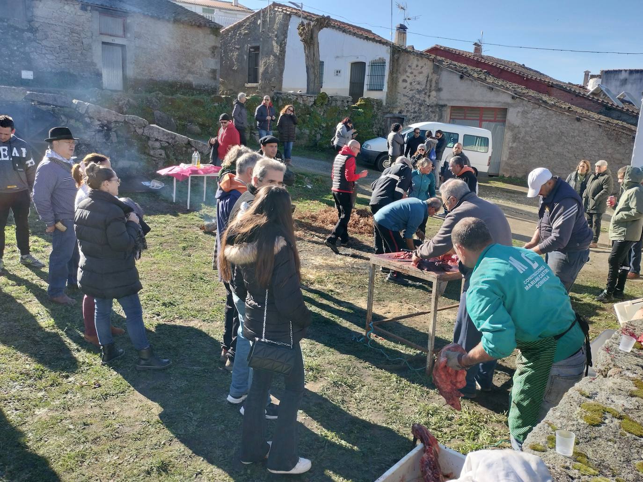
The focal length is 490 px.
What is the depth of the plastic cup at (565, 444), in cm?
198.9
